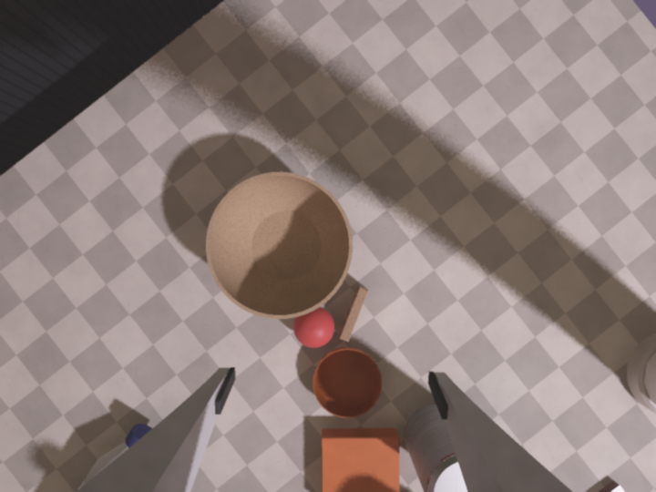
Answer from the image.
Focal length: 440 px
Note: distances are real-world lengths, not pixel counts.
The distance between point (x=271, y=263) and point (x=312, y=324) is 8.2 cm.
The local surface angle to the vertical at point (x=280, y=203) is 41°.
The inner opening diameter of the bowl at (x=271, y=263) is 12.9 cm.
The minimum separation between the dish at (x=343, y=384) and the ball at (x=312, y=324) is 1.1 cm.
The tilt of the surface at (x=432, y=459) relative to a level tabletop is 90°.
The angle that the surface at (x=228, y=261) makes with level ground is 67°.
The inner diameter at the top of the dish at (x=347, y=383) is 6.9 cm.
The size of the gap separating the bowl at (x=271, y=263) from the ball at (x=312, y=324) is 1.0 cm.
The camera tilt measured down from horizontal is 90°.
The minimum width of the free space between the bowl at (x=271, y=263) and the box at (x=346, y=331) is 2.9 cm.
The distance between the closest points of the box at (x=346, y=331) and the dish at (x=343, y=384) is 0.7 cm.
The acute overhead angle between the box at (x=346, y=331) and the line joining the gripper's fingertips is 69°.
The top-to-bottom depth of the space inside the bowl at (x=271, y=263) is 6.6 cm.
